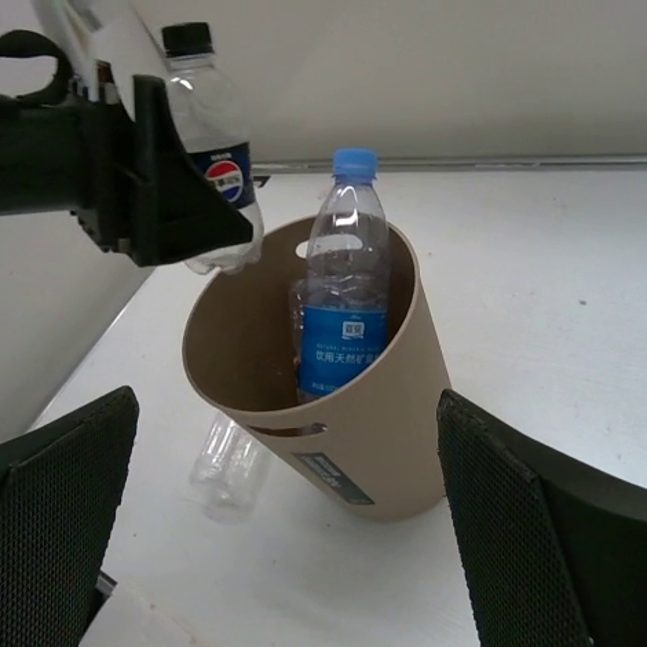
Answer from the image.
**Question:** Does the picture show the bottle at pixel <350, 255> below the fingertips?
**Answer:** No.

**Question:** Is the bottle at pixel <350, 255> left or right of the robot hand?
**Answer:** Right.

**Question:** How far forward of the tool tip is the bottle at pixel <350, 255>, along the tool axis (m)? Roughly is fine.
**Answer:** Roughly 0.21 m.

